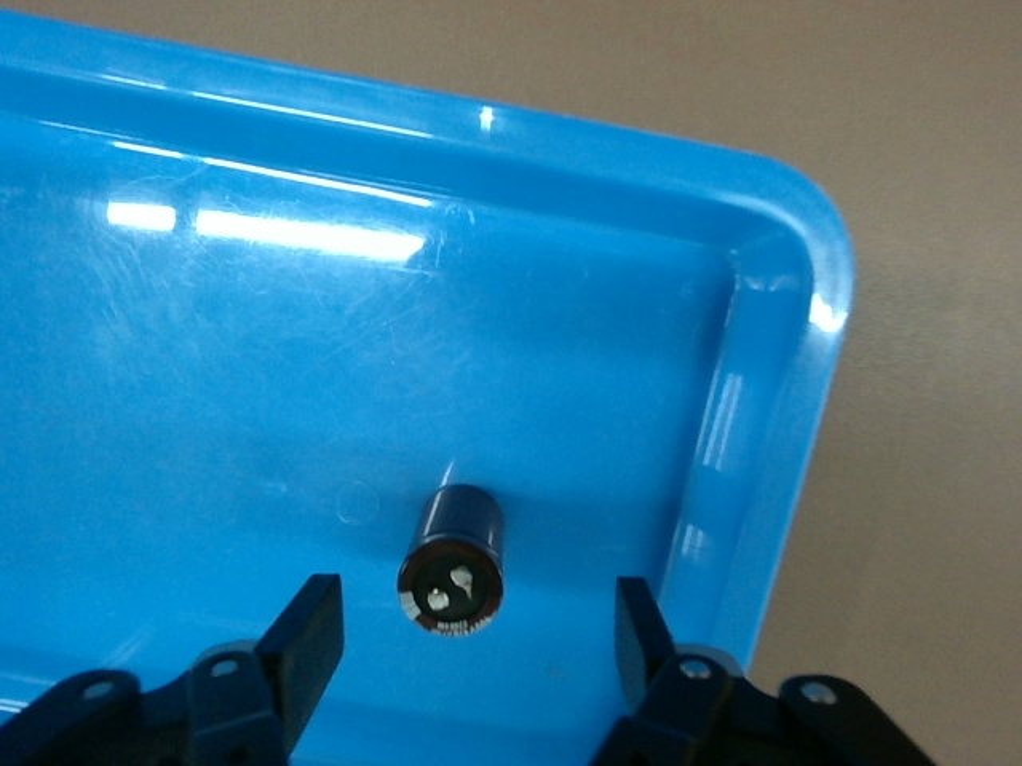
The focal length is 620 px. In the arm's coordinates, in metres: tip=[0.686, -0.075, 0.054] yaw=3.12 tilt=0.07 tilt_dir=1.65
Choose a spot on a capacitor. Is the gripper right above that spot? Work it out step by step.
Capacitor: at (452, 560)
Where the gripper would land: (479, 604)
Error right in the image ≈ -0.007 m
Error up in the image ≈ 0.014 m
Image right, in the arm's axes = (cos(yaw), sin(yaw)) = (cos(3.12), sin(3.12)) = (-1.000, 0.022)
Image up, in the arm's axes = (-sin(yaw), cos(yaw)) = (-0.022, -1.000)
Move = error right · image right + error up · image up = -0.007 · (-1.000, 0.022) + 0.014 · (-0.022, -1.000) = (0.007, -0.014) m
New position = tip + move = (0.686, -0.075) + (0.007, -0.014) = (0.693, -0.089) m
Distance to move = √(0.007² + (-0.014)²) = 0.016 m
Lined up (within 0.02 m)? 0.016 < 0.02, so yes
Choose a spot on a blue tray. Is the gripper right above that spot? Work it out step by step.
Blue tray: at (238, 398)
Where the gripper would land: (479, 604)
Error right in the image ≈ -0.082 m
Error up in the image ≈ 0.053 m
Image right, in the arm's axes = (cos(yaw), sin(yaw)) = (cos(3.12), sin(3.12)) = (-1.000, 0.022)
Image up, in the arm's axes = (-sin(yaw), cos(yaw)) = (-0.022, -1.000)
Move = error right · image right + error up · image up = -0.082 · (-1.000, 0.022) + 0.053 · (-0.022, -1.000) = (0.081, -0.055) m
New position = tip + move = (0.686, -0.075) + (0.081, -0.055) = (0.767, -0.130) m
Distance to move = √(0.081² + (-0.055)²) = 0.098 m
Lined up (within 0.02 m)? 0.098 ≥ 0.02, so no
